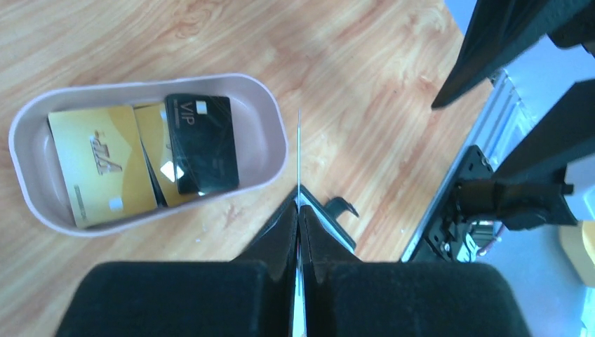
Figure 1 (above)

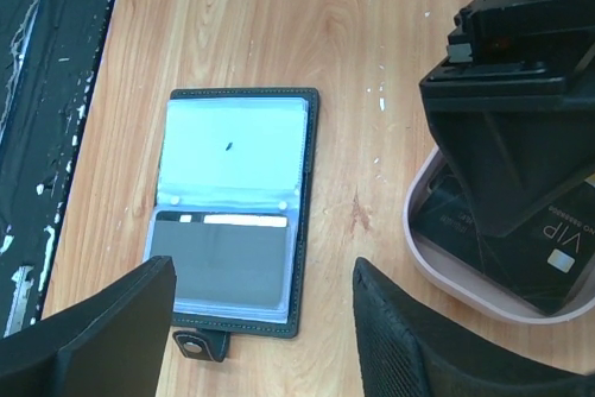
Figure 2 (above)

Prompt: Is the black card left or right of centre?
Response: right

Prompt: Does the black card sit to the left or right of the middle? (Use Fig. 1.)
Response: left

